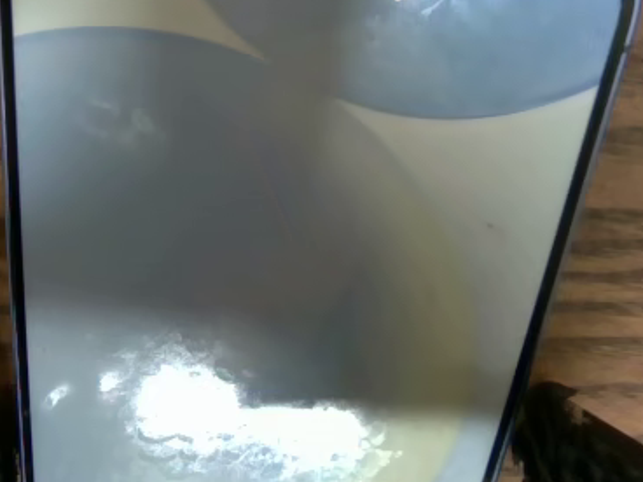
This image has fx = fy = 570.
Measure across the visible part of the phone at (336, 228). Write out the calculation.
Physical span ≈ 7.8 cm
Edges: (9, 228), (570, 228)
Apparent span = 570 - 9 = 561 px
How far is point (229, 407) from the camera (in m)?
0.086
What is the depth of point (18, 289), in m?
0.081
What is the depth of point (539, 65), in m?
0.070
